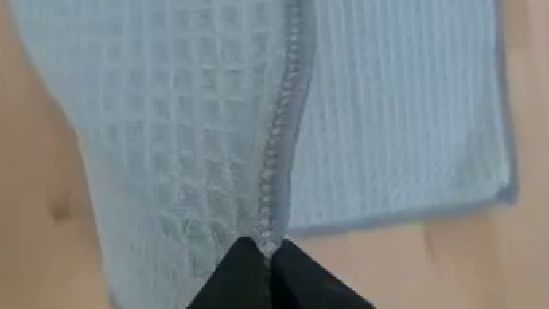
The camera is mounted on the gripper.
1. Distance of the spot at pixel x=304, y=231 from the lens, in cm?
I'd say 28.0 cm.
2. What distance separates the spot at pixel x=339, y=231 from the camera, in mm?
Roughly 287 mm from the viewpoint.
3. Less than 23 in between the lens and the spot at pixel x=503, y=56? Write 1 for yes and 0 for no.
1
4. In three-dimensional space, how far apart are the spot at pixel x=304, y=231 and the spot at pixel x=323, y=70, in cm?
It comes to 8.6 cm.
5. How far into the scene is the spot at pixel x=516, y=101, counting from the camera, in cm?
It's roughly 31.5 cm from the lens.
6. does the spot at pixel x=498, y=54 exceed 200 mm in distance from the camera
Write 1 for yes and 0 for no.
1
